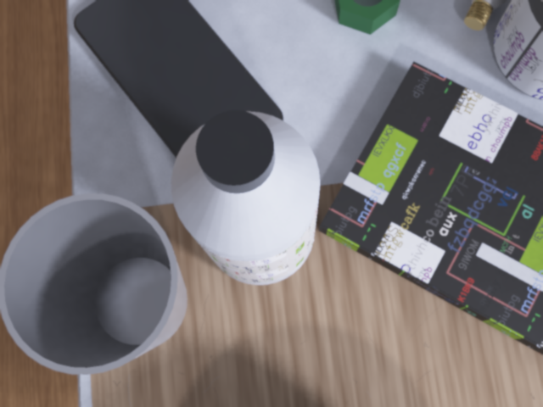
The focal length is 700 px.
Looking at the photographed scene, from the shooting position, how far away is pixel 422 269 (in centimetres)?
40.6

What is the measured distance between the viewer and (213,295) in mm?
426

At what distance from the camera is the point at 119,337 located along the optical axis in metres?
0.42

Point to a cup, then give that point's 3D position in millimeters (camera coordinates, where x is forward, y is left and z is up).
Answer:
[91,285], at (415, 107, -49)

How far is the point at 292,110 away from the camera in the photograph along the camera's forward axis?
17.73 inches

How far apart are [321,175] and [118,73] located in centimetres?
14.7

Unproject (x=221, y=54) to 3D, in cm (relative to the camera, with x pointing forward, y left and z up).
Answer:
(45.2, 3.2, 9.6)

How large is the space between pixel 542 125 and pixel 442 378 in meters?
0.16

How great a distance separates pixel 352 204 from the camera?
0.42m

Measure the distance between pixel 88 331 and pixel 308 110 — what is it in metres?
0.19

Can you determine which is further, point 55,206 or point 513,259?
point 513,259

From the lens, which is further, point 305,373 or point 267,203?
point 305,373

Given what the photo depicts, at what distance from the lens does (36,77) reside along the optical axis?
4.603 feet

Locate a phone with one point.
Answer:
(170, 64)

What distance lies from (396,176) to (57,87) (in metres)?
1.12

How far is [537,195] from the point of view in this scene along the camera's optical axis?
1.355ft

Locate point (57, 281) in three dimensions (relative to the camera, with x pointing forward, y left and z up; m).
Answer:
(0.374, 0.115, -0.042)

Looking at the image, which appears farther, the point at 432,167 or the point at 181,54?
the point at 181,54

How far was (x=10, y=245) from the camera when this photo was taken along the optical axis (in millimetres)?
327
